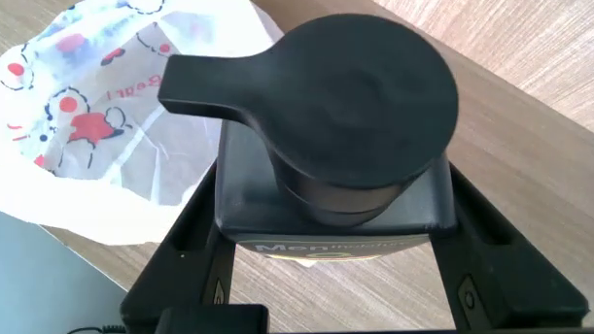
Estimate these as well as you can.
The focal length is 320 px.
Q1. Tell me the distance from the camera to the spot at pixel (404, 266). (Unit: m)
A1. 0.348

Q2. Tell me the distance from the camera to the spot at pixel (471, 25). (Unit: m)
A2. 0.397

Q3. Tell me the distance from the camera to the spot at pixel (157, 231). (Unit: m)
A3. 0.279

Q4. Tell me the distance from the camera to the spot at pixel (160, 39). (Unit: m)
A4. 0.388

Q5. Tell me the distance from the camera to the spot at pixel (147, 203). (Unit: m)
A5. 0.310

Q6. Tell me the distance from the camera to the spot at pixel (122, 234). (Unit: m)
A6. 0.269

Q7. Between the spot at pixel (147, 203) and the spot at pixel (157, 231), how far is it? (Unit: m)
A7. 0.044

